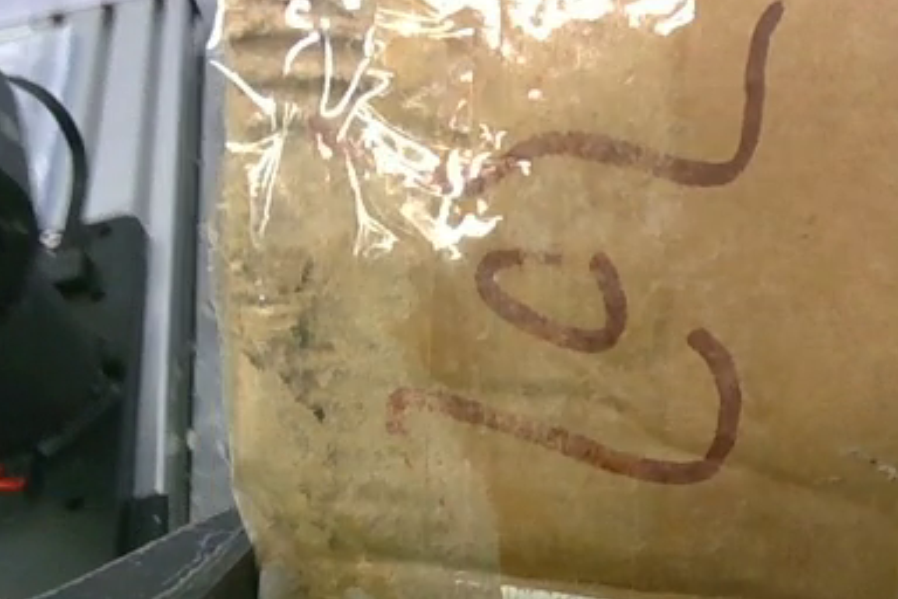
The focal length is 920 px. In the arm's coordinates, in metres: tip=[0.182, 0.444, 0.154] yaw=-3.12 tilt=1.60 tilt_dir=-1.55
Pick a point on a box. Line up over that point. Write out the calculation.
Box: at (597, 104)
Spot straight below the gripper: (573, 457)
Gap right in the image ≈ 0.009 m
Gap up in the image ≈ -0.014 m, ignoring height (the point only appears above the landing spot because of the viewpoint)
Image right, in the arm's axes = (cos(yaw), sin(yaw)) = (cos(-3.12), sin(-3.12)) = (-1.000, -0.022)
Image up, in the arm's axes = (-sin(yaw), cos(yaw)) = (0.022, -1.000)
Move = gap right × image right + gap up × image up = 0.009 × (-1.000, -0.022) + (-0.014) × (0.022, -1.000) = (-0.009, 0.014) m
Target = tip + move = (0.182, 0.444) + (-0.009, 0.014) = (0.173, 0.458) m
Length of the move = √((-0.009)² + 0.014²) = 0.017 m
Lined up before moving (within 0.02 m)? 0.017 < 0.02, so yes
